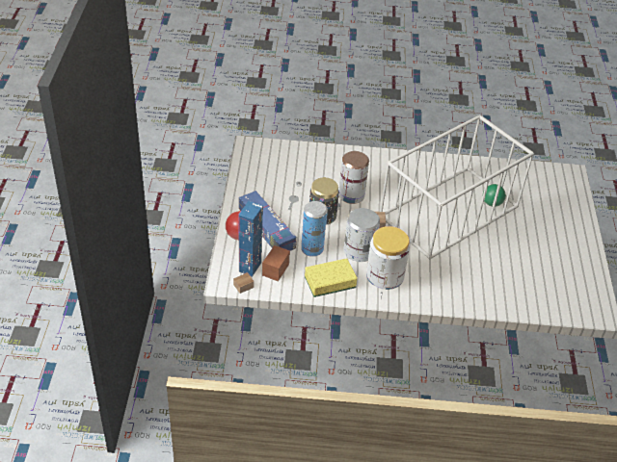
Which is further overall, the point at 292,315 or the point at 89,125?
the point at 292,315

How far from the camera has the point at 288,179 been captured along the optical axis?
2.295m

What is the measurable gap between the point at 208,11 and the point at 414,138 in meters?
1.200

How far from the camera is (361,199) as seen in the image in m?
2.239

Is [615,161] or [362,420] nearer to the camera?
[362,420]

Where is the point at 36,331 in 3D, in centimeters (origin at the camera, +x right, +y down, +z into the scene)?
(-82.5, 30.5, 276.6)

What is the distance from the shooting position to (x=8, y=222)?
3.085m

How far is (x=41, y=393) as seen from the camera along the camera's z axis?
102.82 inches

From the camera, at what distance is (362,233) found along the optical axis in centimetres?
203.5

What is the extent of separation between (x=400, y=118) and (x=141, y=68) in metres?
1.084

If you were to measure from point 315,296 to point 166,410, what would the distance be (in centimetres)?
79.8

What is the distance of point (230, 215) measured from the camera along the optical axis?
211.1 centimetres

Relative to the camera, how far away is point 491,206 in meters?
2.252

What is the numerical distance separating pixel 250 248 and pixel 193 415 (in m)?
0.427

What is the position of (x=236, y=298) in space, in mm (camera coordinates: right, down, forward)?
(-158, 150, 2012)

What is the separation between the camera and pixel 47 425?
253.7cm

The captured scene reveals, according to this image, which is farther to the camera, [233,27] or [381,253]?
[233,27]
